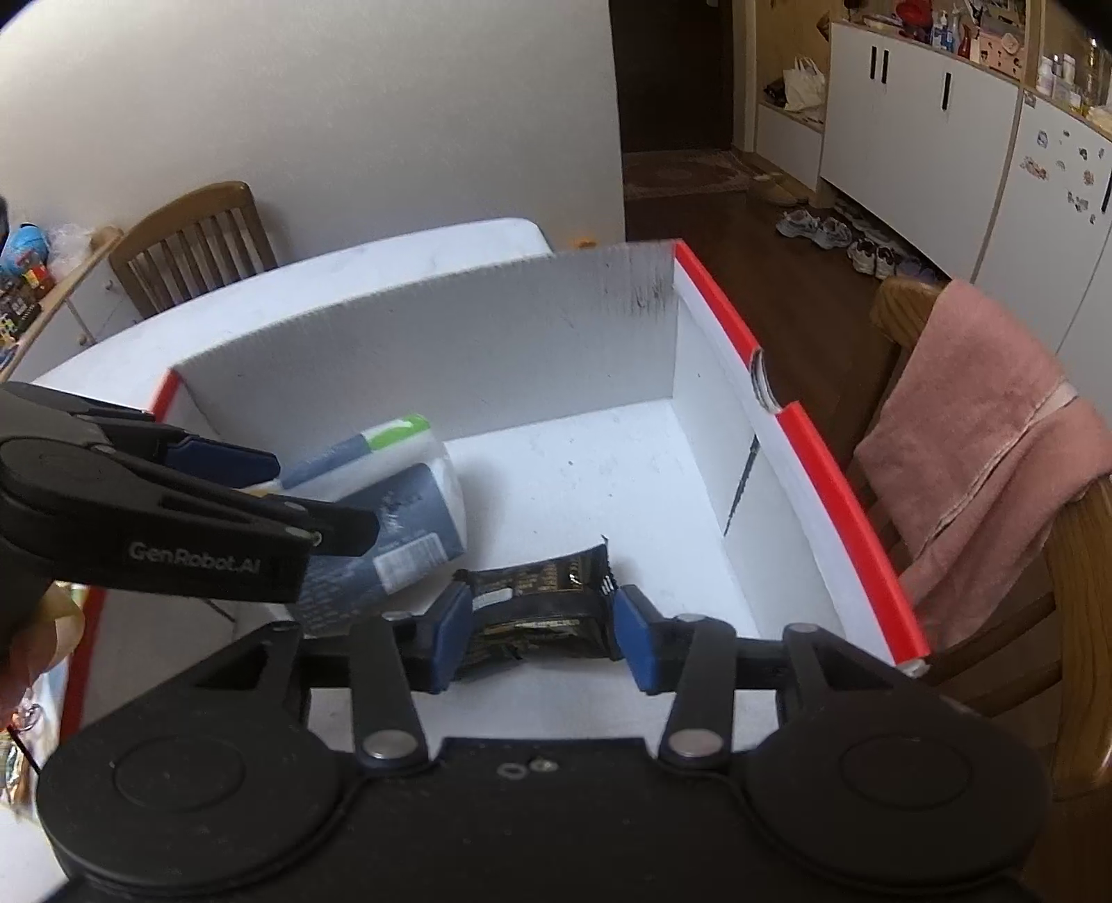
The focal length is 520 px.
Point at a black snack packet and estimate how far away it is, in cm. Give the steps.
Pixel: (538, 609)
Edges: (529, 562), (540, 657)
Size in pixels = √((540 − 529)² + (657 − 562)²) = 96 px
True size ≈ 4.1 cm
Distance = focal length × true size / size in pixels = 520 × 4.1 / 96 = 22.2 cm
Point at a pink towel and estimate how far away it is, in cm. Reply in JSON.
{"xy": [982, 440], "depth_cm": 28.2}
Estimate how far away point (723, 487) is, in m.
0.234
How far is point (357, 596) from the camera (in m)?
0.223
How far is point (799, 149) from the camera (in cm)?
190.7
